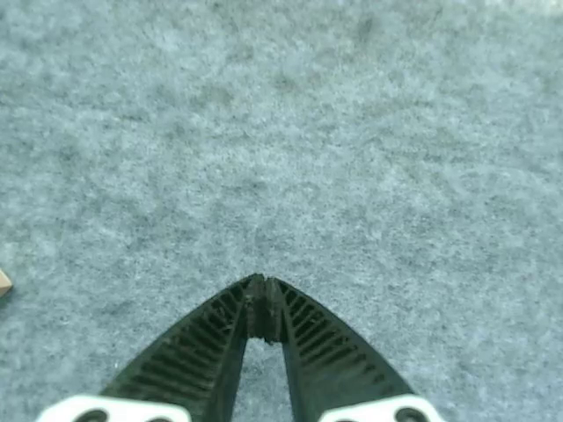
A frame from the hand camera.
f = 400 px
which one closer to camera, the spot at x=24, y=201 or the spot at x=162, y=381? -> spot at x=162, y=381
Which is the more distant of the spot at x=163, y=217 and the spot at x=303, y=354? -> spot at x=163, y=217
How far off is the spot at x=452, y=307 from whoever took this picture (cm)? A rough figure will do. Leave out the unit. -> 15
I'm trying to figure out how much farther back the spot at x=332, y=278 is than the spot at x=188, y=367. Any idea (cm)? A rough figure will do. Leave out the unit. -> 6
Between the spot at x=163, y=217 and the spot at x=303, y=354, how far is it (cm)? A rough figure will do. Leave out the unit. -> 8
The spot at x=452, y=307 from the spot at x=332, y=278, distance (cm)? A rough figure will do. Leave out the unit. -> 5
